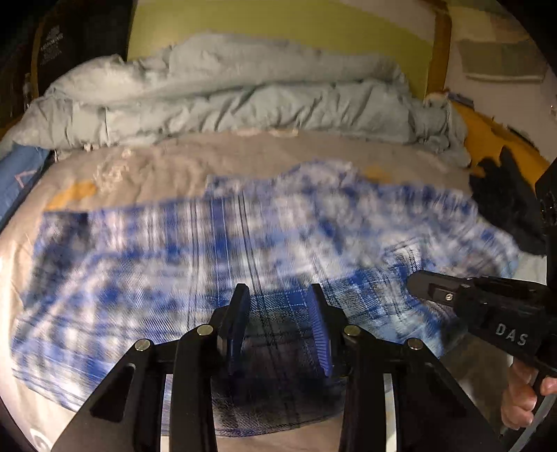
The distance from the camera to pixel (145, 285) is 130 mm.
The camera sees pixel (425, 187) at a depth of 227 mm.
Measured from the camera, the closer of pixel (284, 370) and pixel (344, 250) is pixel (284, 370).
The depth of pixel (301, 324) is 119 mm.
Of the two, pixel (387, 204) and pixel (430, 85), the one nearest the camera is pixel (387, 204).
